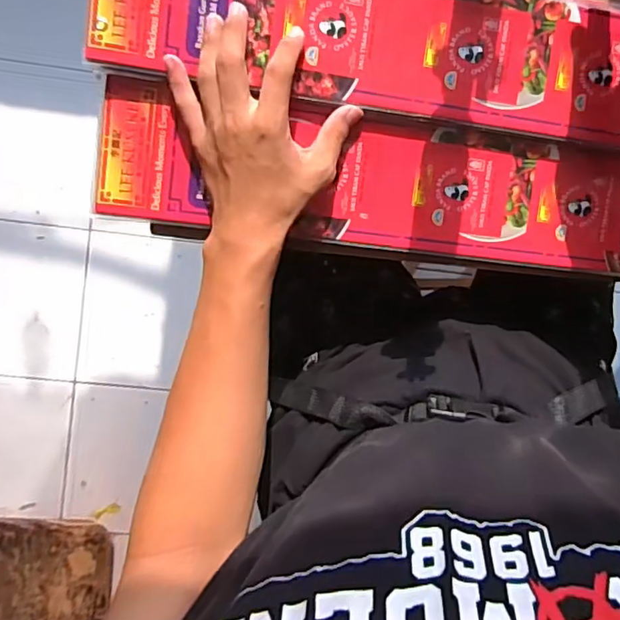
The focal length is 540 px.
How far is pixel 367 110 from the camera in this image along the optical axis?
417 millimetres

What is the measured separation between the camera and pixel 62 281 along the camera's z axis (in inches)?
51.57

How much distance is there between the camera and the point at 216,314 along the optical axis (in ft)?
1.360

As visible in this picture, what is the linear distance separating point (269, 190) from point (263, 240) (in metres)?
0.037

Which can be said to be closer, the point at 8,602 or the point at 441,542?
the point at 441,542

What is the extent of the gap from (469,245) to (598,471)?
0.214m

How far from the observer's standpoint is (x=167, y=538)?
0.403 metres

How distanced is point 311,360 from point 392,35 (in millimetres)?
328

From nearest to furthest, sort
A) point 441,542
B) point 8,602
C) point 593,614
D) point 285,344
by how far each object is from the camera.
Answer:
point 593,614 → point 441,542 → point 285,344 → point 8,602

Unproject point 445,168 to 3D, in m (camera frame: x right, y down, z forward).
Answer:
(0.117, -0.121, 0.432)

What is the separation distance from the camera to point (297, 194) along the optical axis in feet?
1.349

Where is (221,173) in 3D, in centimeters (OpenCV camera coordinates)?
(-6.0, -10.5, 41.5)

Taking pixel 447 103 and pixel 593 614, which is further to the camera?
pixel 447 103

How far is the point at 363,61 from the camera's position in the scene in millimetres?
405

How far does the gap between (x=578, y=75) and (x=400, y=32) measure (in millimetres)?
151

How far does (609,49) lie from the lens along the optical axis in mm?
376

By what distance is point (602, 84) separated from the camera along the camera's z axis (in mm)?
385

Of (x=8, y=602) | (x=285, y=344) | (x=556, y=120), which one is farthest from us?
(x=8, y=602)

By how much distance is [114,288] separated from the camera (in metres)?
1.349

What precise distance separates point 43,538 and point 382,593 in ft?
4.559

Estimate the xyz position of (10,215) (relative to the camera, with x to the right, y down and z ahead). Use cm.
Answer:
(-60.3, -22.1, 129.7)

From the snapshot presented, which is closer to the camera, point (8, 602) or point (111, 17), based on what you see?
point (111, 17)

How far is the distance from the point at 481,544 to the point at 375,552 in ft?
0.154
